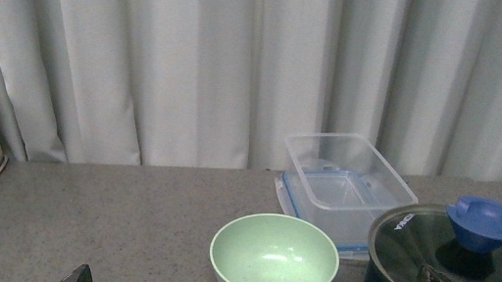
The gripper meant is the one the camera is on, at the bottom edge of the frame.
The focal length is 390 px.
* **fingers to the blue knob at column 485, row 218 forward along the approach axis:** 201mm
* **the blue knob at column 485, row 218 L-R distance from jaws:** right: 226mm
